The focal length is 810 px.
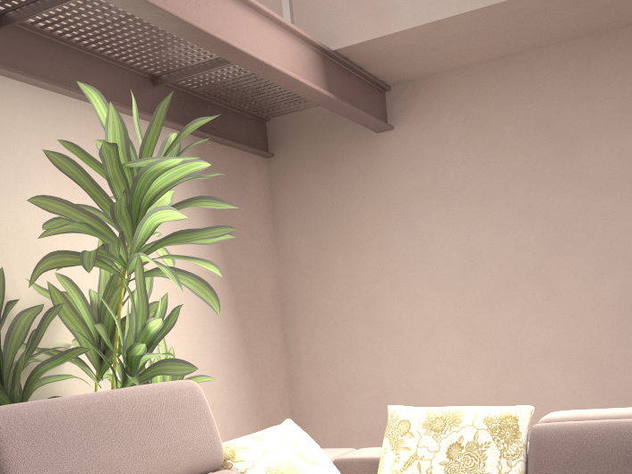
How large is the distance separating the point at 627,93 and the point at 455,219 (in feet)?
2.98

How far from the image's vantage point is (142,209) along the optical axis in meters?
2.55

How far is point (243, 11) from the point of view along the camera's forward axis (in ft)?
10.4

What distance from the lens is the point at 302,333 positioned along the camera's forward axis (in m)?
4.54

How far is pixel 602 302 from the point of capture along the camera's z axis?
152 inches

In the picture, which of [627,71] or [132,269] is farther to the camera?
[627,71]

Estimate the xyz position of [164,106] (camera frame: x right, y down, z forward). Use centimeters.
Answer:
(-45, -37, 256)

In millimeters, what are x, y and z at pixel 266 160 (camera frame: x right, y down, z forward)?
(-273, -398, 4690)

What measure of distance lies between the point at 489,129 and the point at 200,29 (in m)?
1.80

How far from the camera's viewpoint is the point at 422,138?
170 inches

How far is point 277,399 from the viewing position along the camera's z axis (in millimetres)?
4398

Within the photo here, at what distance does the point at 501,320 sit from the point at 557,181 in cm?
68

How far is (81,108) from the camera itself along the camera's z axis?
3.37 meters

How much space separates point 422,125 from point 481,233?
618mm

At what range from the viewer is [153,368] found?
2364 millimetres

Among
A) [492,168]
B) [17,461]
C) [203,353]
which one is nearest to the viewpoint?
[17,461]

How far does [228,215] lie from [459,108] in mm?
1234

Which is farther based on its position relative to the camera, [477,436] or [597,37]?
[597,37]

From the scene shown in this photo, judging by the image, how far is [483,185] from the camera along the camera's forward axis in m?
4.16

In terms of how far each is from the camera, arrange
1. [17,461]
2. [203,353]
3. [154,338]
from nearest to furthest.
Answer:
1. [17,461]
2. [154,338]
3. [203,353]

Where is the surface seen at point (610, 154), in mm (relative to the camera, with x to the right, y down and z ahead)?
(1326, -350, 3923)

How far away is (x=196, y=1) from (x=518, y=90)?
5.98ft

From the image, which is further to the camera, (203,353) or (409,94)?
(409,94)
